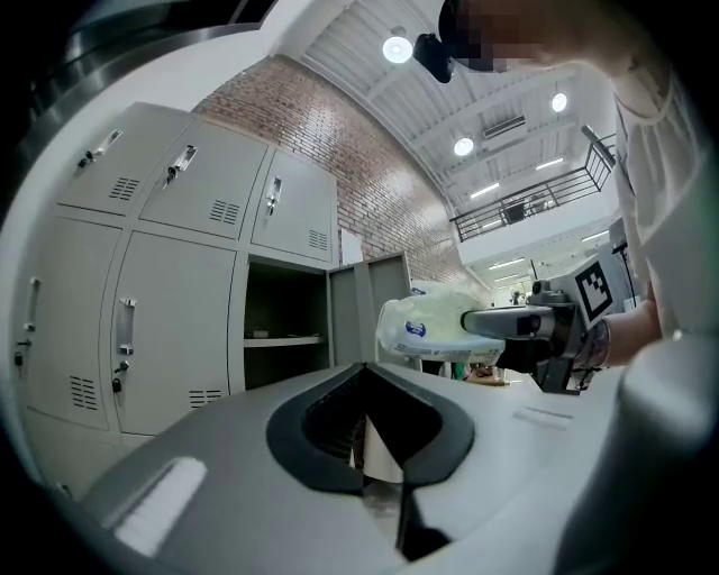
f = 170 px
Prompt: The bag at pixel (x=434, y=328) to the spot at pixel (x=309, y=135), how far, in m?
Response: 1.878

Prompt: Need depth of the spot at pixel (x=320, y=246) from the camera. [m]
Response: 0.553

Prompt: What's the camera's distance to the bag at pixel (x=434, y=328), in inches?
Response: 7.1

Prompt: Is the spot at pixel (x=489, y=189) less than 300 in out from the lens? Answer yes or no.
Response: yes

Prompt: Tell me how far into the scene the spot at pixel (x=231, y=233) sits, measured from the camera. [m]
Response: 0.357

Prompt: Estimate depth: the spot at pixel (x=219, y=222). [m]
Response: 0.336

